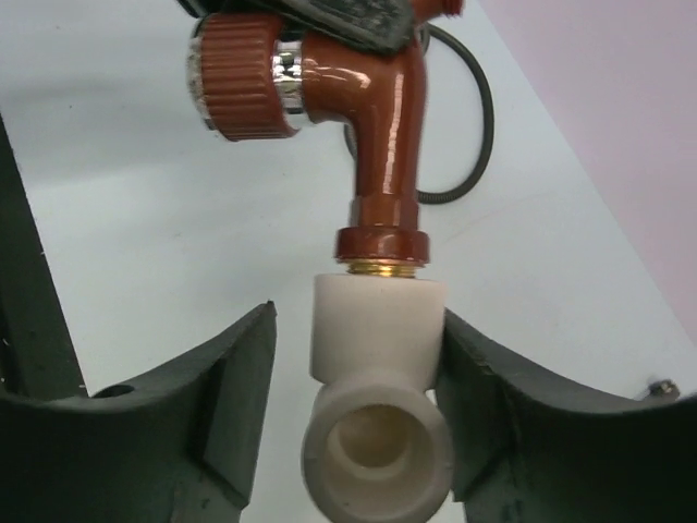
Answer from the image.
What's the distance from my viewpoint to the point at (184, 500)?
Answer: Around 7 cm.
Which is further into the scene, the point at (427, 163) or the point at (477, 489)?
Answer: The point at (427, 163).
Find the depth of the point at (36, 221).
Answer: Around 33 cm.
